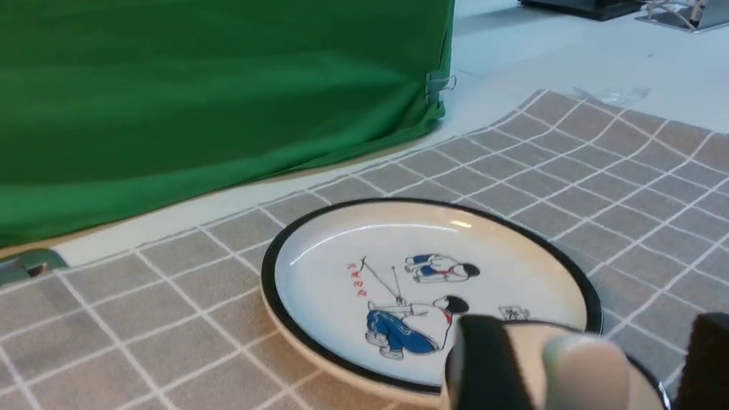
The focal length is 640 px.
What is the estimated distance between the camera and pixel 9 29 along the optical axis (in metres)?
0.341

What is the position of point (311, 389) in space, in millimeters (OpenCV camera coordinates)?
(-26, 89, 313)

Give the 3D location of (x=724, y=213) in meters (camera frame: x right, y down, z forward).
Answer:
(0.283, 0.007, 0.519)

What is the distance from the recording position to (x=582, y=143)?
0.621 m

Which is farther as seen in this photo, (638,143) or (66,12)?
(638,143)

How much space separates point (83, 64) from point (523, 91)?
0.512m

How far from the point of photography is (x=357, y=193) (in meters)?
0.494

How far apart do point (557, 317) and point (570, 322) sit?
0.035 feet

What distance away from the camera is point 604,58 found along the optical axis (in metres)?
0.908

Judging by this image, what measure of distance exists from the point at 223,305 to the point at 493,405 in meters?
0.292

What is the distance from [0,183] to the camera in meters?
0.371

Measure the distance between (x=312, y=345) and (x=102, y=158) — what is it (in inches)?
7.84

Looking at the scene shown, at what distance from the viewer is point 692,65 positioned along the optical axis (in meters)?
0.916

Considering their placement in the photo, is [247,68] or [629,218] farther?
[629,218]

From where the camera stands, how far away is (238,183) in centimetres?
48.8

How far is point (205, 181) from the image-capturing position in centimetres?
46.8

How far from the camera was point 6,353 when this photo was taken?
1.024 feet

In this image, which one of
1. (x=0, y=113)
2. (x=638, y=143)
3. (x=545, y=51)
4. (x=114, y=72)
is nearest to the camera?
(x=0, y=113)

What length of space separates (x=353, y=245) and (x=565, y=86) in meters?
0.470

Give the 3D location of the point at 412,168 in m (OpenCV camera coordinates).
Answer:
(0.040, -0.031, 0.543)

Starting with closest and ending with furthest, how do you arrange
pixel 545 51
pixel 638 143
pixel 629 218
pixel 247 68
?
pixel 247 68 → pixel 629 218 → pixel 638 143 → pixel 545 51

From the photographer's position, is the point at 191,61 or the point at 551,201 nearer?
the point at 191,61

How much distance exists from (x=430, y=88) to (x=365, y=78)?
0.087 m
